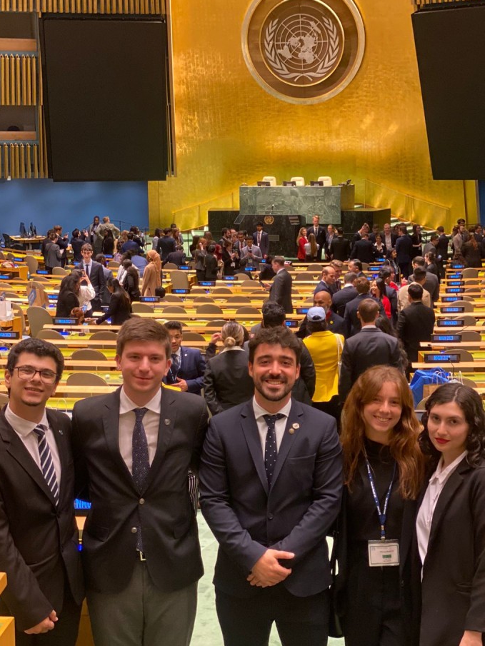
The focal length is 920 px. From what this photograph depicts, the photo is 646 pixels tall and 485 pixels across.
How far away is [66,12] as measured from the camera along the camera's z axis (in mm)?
22213

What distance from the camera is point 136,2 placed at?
22.1 meters

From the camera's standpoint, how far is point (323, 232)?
21242 mm

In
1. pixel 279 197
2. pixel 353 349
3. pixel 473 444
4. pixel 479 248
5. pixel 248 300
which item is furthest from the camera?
pixel 279 197

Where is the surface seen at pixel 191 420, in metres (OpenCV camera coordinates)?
(-0.17, 0.33, 3.08)

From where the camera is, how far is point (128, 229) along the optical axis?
2674 cm

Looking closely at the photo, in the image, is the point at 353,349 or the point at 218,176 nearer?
the point at 353,349

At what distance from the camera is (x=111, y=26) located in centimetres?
2066

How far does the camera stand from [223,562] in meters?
3.03

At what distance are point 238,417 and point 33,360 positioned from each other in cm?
70

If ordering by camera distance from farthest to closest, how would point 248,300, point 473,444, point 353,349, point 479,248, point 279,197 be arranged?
point 279,197 → point 479,248 → point 248,300 → point 353,349 → point 473,444

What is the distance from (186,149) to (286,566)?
25201mm

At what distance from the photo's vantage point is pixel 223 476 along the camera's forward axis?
3.02 meters

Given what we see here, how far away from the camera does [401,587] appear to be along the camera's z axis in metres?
2.85

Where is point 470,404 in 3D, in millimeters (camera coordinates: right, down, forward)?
(701, 251, 2807)

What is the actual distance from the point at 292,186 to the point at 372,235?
386cm

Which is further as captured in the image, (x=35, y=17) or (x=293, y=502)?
(x=35, y=17)

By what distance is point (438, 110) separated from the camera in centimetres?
2035

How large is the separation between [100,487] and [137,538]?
207 mm

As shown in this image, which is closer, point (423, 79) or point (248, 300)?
point (248, 300)

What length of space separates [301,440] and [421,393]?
3.87 meters

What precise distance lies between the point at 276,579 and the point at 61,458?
795 millimetres

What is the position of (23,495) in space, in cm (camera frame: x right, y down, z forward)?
(-69, 54, 288)
